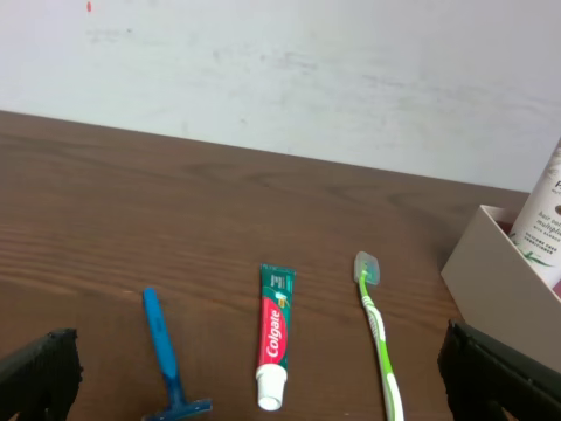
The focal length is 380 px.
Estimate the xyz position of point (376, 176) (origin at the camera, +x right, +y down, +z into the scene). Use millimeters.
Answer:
(156, -56, 632)

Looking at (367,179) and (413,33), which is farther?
(367,179)

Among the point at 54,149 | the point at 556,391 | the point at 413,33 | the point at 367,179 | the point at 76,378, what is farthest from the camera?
the point at 367,179

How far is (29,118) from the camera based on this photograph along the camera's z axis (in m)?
0.541

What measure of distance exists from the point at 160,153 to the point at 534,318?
0.463 m

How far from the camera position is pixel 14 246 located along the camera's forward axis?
0.324 metres

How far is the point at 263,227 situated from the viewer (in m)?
0.437

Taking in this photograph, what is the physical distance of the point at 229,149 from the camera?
599mm

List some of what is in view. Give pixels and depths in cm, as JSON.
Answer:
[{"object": "container", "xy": [507, 292], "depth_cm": 32.5}]

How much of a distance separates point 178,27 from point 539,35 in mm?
505

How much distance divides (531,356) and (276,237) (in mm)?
244

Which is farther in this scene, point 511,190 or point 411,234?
point 511,190

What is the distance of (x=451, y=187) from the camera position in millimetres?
655

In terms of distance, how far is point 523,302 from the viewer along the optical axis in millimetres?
306

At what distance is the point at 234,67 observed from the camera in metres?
0.542

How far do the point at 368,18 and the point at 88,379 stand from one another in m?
0.530

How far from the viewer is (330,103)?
0.585m

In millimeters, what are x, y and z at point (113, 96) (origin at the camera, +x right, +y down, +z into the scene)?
(-249, -170, 549)
